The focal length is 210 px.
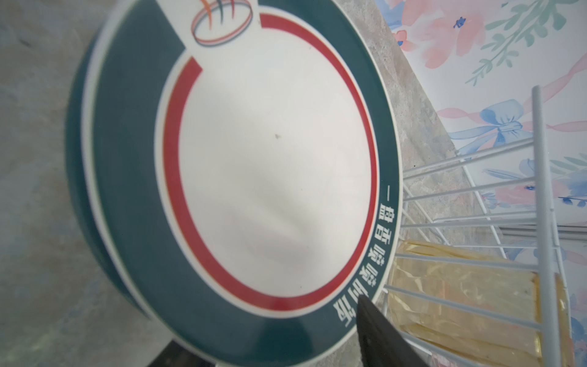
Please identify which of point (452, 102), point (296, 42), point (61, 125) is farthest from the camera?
point (452, 102)

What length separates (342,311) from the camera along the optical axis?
0.427ft

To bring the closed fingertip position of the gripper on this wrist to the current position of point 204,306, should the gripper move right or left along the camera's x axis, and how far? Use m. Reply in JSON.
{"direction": "left", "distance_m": 0.034}

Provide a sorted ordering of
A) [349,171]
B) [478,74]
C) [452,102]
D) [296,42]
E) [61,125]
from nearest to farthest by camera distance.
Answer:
[61,125] < [296,42] < [349,171] < [478,74] < [452,102]

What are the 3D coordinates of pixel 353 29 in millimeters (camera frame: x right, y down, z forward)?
(45, -102, 142)

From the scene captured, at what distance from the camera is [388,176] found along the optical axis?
0.16 metres

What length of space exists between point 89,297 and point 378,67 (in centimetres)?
30.7

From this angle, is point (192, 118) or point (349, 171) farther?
point (349, 171)

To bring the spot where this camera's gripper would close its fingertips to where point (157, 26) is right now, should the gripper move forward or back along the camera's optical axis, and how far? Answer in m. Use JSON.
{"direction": "back", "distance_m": 0.017}

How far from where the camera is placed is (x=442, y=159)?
0.36 meters

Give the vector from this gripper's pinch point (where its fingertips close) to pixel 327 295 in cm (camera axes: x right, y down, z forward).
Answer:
(2.6, 1.3, 3.6)

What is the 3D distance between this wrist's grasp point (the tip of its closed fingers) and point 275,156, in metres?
0.07

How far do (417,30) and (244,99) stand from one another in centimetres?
32.2

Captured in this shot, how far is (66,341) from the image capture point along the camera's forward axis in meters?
0.08

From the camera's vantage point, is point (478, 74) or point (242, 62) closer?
point (242, 62)

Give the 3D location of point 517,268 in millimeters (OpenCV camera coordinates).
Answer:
(144, 47, 130)

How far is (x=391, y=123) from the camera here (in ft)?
0.54

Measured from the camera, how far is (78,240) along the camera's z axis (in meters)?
0.08

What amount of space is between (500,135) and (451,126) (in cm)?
9.0

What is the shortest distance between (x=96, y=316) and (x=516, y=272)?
22.9cm

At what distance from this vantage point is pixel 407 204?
26.9 cm

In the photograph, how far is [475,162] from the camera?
488 mm

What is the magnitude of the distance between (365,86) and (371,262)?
0.12m

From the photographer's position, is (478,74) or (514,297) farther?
(478,74)

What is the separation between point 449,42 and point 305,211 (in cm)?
34.2

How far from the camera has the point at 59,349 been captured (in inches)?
3.10

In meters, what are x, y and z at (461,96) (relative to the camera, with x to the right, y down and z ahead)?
(0.301, -0.151, 0.358)
